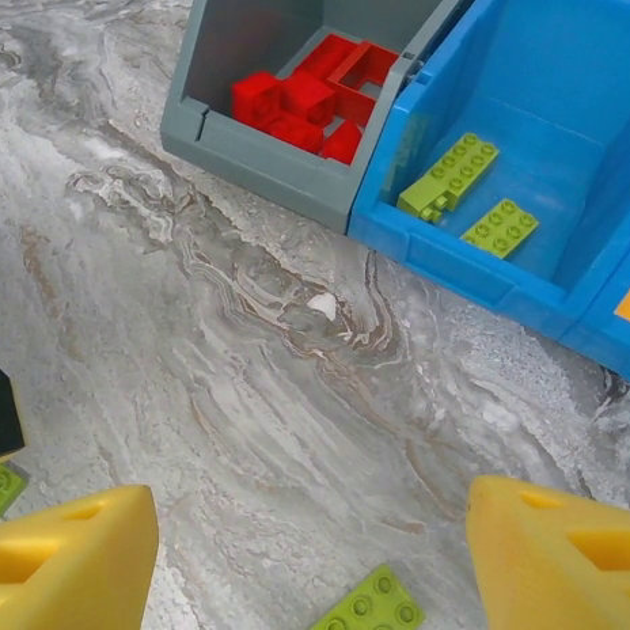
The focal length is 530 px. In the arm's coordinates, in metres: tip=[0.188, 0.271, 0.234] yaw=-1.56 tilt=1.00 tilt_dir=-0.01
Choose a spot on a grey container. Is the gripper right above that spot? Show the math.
Grey container: at (250, 25)
Where the gripper would land: (298, 591)
Offset right in the picture ≈ -0.035 m
Offset up in the picture ≈ 0.380 m
Picture right, in the arm's axes = (cos(yaw), sin(yaw)) = (cos(-1.56), sin(-1.56)) = (0.011, -1.000)
Picture up, in the arm's axes = (-sin(yaw), cos(yaw)) = (1.000, 0.011)
Move = offset right · picture right + offset up · picture up = -0.035 · (0.011, -1.000) + 0.380 · (1.000, 0.011) = (0.380, 0.039) m
Goal = tip + move = (0.188, 0.271) + (0.380, 0.039) = (0.568, 0.310) m
Distance to move = √(0.380² + 0.039²) = 0.382 m
Lined up (within 0.02 m)? 0.382 ≥ 0.02, so no
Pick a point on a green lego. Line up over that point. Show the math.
Green lego: at (507, 226)
Where the gripper would land: (298, 591)
Offset right in the picture ≈ 0.150 m
Offset up in the picture ≈ 0.228 m
Picture right, in the arm's axes = (cos(yaw), sin(yaw)) = (cos(-1.56), sin(-1.56)) = (0.011, -1.000)
Picture up, in the arm's axes = (-sin(yaw), cos(yaw)) = (1.000, 0.011)
Move = offset right · picture right + offset up · picture up = 0.150 · (0.011, -1.000) + 0.228 · (1.000, 0.011) = (0.230, -0.147) m
Goal = tip + move = (0.188, 0.271) + (0.230, -0.147) = (0.418, 0.124) m
Distance to move = √(0.230² + (-0.147)²) = 0.273 m
Lined up before the move (within 0.02 m)? 0.273 ≥ 0.02, so no
